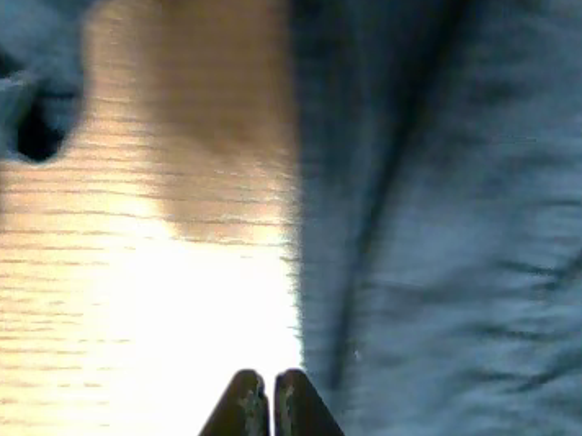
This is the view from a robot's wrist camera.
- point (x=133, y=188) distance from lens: 13.8 centimetres
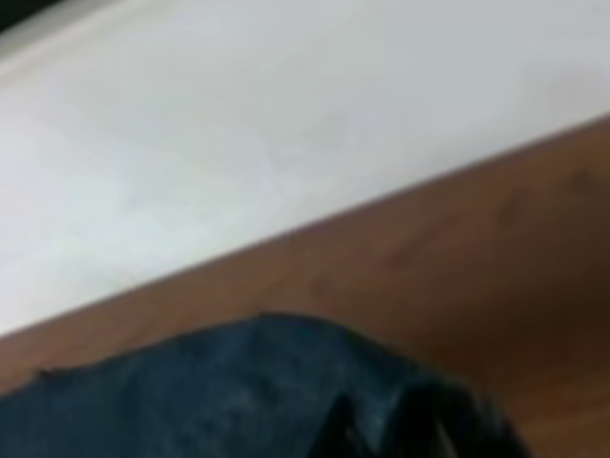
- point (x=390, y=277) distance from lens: 74.0 centimetres
